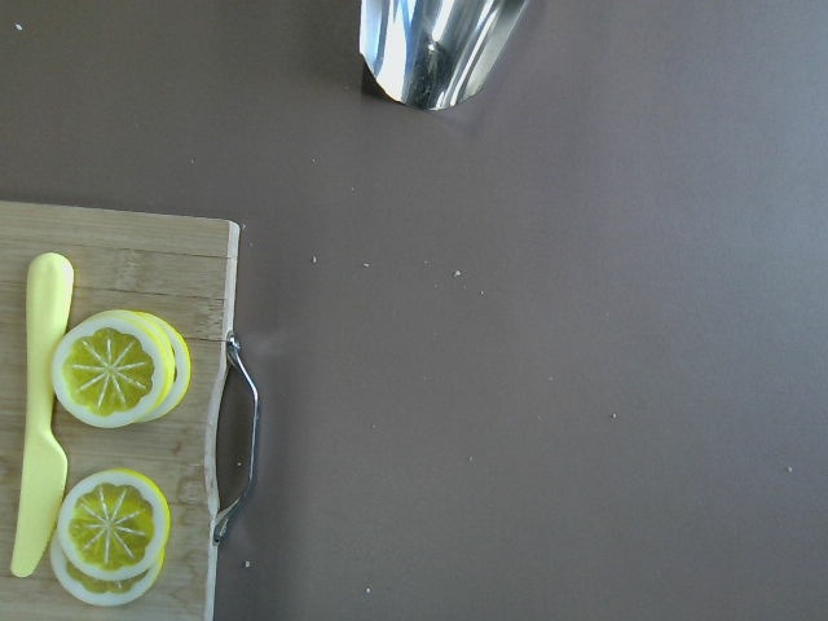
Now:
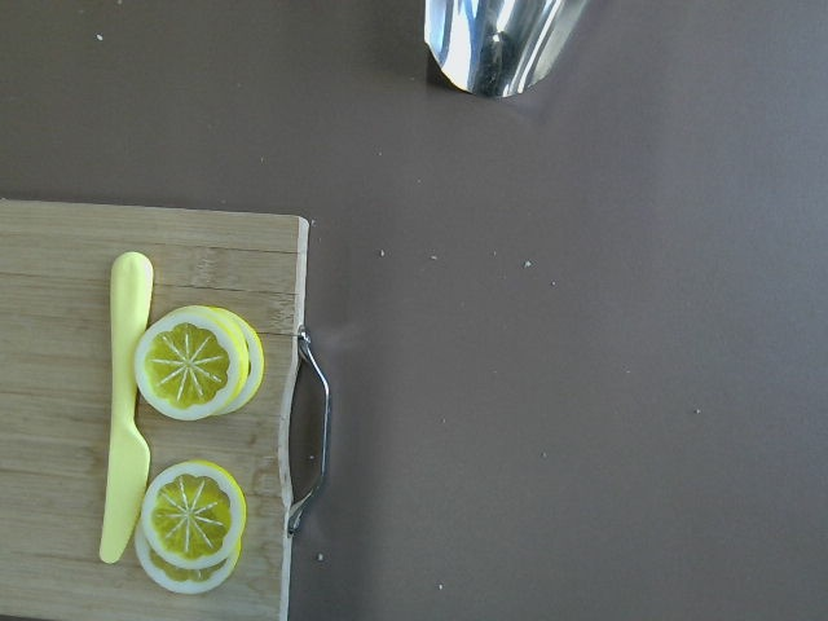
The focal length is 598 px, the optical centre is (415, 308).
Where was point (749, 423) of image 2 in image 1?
[661, 427]
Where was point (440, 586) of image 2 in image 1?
[368, 589]
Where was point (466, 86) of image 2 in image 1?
[400, 97]
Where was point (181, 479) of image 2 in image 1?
[101, 488]
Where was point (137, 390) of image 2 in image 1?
[55, 396]
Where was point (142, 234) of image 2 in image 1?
[62, 235]
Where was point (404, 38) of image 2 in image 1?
[339, 46]
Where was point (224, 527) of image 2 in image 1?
[146, 536]
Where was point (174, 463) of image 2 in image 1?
[93, 472]
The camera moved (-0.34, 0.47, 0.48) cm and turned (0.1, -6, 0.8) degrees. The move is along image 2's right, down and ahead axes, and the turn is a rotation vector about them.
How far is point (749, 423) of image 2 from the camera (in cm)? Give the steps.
Match in image 1: (661, 427)
Lens distortion: small
Without the rotation = (661, 427) rotated by (-0.1, 6, -0.8) degrees = (740, 430)
Parallax in x = 740 - 749 = -9 px, too small to triangulate
Depth by eye ≈ 32.6 cm
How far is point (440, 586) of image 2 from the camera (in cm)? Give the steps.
Match in image 1: (368, 589)
Lens distortion: small
Without the rotation = (368, 589) rotated by (-0.1, 6, -0.8) degrees = (435, 590)
Parallax in x = 435 - 440 = -5 px, too small to triangulate
Depth by eye ≈ 34.1 cm
